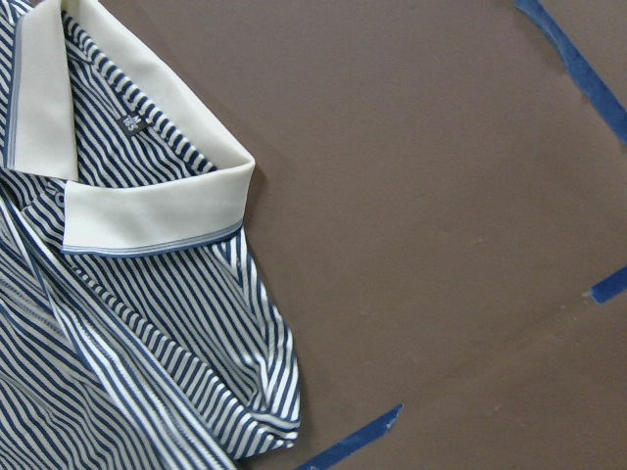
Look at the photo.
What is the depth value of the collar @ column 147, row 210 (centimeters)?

28.6 cm.

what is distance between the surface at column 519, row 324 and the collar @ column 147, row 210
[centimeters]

23.0 cm.

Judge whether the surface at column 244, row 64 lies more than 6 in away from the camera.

Yes.

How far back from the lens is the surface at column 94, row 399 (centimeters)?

30.5 cm.

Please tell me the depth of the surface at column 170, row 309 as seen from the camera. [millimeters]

298 mm.

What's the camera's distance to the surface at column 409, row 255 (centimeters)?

25.8 cm.

